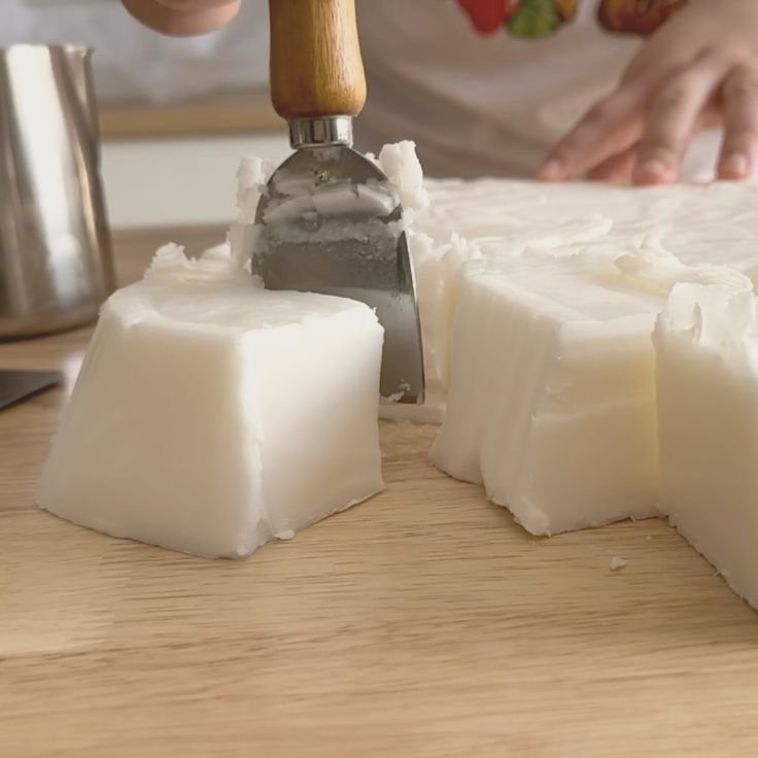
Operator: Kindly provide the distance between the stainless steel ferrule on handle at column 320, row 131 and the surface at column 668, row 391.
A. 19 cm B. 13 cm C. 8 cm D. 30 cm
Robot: B
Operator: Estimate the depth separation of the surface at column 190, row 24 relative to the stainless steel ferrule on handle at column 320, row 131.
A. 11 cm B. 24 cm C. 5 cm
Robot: A
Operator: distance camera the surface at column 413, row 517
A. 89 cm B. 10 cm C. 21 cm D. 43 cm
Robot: D
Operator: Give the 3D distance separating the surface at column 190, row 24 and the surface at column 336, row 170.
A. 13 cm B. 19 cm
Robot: A
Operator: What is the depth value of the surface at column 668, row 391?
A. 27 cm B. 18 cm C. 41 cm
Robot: C
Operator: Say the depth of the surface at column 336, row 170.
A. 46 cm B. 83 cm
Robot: A
